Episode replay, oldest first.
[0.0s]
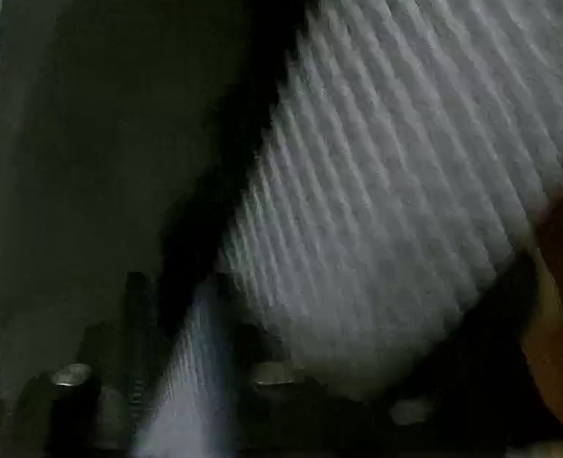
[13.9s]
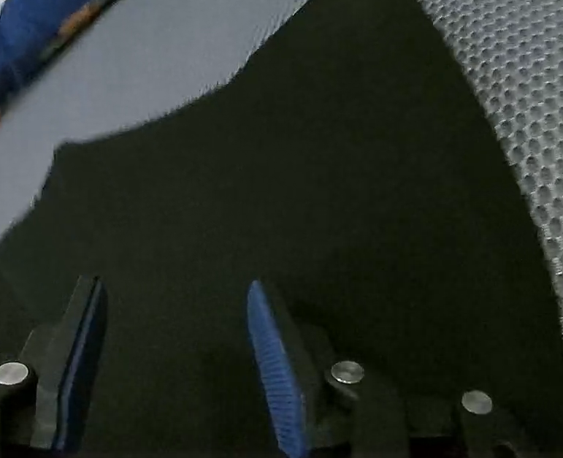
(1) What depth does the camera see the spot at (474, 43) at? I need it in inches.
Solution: approx. 6.1 inches
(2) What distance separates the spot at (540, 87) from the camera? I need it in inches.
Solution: approx. 5.2 inches
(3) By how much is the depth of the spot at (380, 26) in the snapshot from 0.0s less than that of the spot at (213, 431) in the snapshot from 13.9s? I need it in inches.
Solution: 2.4 inches
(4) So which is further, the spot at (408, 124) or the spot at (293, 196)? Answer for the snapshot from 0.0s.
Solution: the spot at (293, 196)
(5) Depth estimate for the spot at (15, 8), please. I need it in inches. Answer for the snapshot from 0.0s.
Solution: approx. 6.7 inches
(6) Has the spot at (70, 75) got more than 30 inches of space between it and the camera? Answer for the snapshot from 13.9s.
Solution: no
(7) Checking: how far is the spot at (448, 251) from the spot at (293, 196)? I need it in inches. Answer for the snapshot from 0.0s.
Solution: approx. 1.6 inches
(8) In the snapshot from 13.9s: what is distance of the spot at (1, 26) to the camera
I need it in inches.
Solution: approx. 18.3 inches
